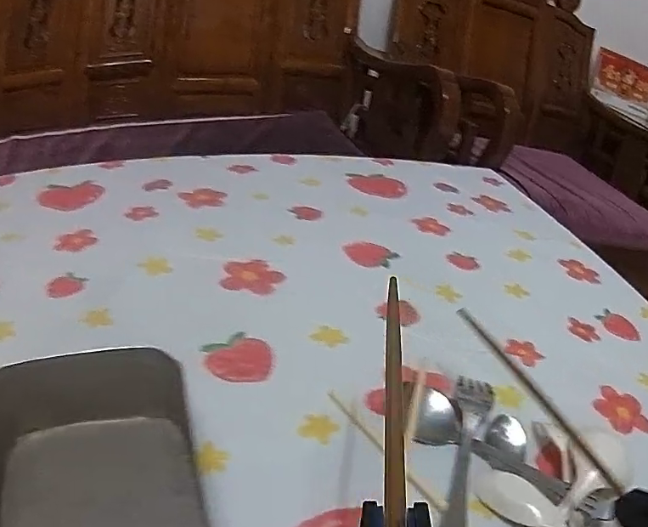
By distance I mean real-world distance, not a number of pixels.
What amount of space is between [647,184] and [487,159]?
707 mm

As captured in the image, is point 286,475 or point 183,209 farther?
point 183,209

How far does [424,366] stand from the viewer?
1.234 feet

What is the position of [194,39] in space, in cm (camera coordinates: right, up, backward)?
(-32.9, 57.0, -120.0)

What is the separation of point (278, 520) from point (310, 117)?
3.823 feet

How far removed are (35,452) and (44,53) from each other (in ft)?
3.84

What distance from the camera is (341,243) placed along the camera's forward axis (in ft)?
1.73

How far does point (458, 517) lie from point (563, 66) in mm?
1620

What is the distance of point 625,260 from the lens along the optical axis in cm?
108.7

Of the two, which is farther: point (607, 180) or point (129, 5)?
point (607, 180)

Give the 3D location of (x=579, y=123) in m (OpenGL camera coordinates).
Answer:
(0.811, 0.503, -1.546)

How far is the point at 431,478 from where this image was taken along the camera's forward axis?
28.7 cm

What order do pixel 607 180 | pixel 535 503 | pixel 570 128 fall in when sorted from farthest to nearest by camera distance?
pixel 570 128
pixel 607 180
pixel 535 503

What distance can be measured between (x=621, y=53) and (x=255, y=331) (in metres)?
1.76

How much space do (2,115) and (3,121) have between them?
16 mm

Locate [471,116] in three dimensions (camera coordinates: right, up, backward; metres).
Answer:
(0.293, 0.316, -1.033)

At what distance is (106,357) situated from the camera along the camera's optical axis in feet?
0.90

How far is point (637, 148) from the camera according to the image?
4.331ft

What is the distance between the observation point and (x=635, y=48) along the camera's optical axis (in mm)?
1525

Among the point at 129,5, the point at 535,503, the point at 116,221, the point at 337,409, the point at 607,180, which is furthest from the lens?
the point at 607,180

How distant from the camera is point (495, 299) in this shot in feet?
1.56

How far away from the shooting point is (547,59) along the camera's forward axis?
1473 millimetres

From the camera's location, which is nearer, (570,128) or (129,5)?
(129,5)
